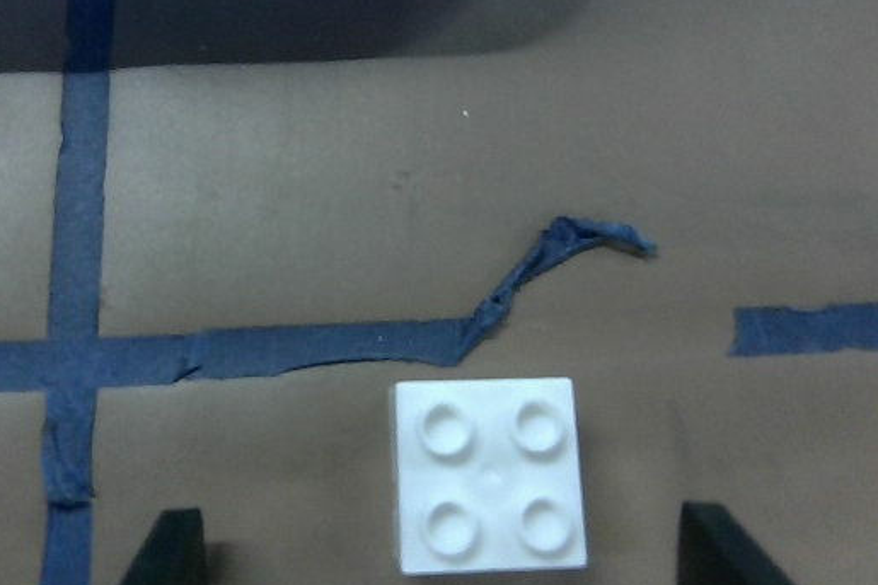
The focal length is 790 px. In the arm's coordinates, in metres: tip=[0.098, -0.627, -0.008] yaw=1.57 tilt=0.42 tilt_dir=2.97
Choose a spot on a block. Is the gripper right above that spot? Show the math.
Block: pixel (486, 452)
Where the gripper would land: (436, 526)
Error right in the picture ≈ 0.006 m
Error up in the picture ≈ 0.013 m
Picture right, in the arm's axes = (cos(yaw), sin(yaw)) = (cos(1.57), sin(1.57)) = (0.001, 1.000)
Picture up, in the arm's axes = (-sin(yaw), cos(yaw)) = (-1.000, 0.001)
Move = error right × picture right + error up × picture up = 0.006 × (0.001, 1.000) + 0.013 × (-1.000, 0.001) = (-0.013, 0.006) m
Goal = tip + move = (0.098, -0.627) + (-0.013, 0.006) = (0.085, -0.621) m
Length of the move = √((-0.013)² + 0.006²) = 0.014 m
Lined up (within 0.02 m)? 0.014 < 0.02, so yes
